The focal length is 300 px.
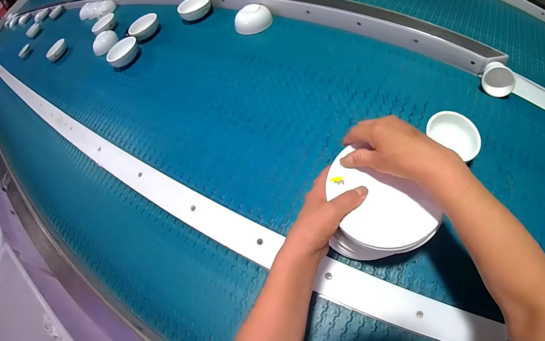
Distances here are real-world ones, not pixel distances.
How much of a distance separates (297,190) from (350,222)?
16.1cm

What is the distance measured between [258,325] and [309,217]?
0.437ft

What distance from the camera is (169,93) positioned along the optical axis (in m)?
0.67

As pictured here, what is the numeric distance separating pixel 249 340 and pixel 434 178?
0.856 feet

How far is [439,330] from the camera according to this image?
0.34 meters

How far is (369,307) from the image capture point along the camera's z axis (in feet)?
1.25

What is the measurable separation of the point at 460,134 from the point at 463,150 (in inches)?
1.20

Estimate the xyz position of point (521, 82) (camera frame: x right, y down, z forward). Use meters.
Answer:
(0.569, -0.227, 0.501)

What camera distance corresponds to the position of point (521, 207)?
38.7 cm

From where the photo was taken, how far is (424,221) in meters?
0.31

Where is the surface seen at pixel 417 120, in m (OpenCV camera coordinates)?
(0.270, -0.098, 0.513)

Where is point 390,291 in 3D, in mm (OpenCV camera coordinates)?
(167, 178, 387)

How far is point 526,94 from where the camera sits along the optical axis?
1.598ft

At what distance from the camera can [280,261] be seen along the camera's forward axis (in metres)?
0.32

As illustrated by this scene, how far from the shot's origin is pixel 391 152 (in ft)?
1.01

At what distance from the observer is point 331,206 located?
332 mm

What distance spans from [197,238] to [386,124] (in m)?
0.35
